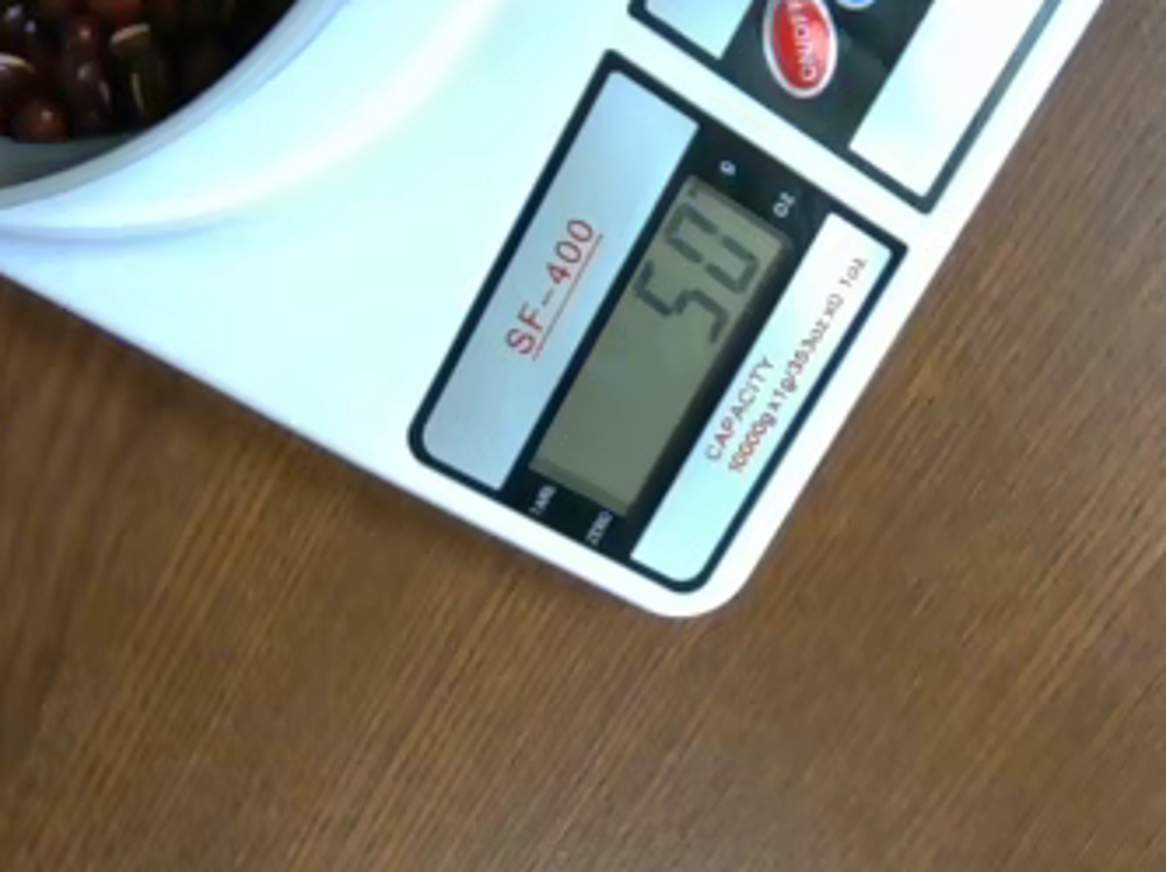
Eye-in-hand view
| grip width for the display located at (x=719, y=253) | 0.7 inches |
